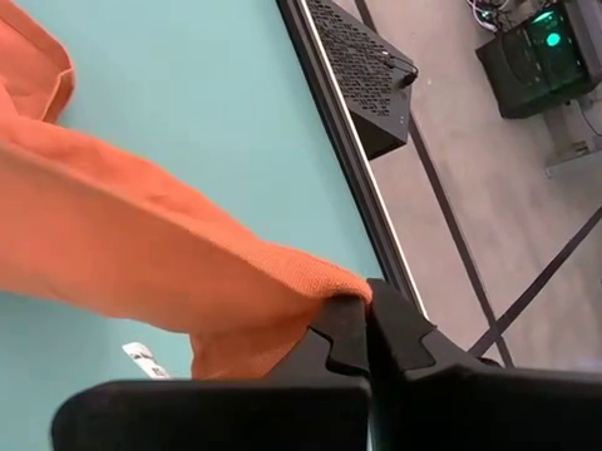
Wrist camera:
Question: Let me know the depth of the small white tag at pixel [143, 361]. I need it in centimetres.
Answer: 29

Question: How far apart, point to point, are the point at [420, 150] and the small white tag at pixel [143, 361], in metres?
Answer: 1.94

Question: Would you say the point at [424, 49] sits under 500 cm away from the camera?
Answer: Yes

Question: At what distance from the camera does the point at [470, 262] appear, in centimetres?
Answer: 206

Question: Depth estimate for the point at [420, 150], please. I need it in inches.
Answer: 80

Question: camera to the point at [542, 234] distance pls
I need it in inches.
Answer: 100

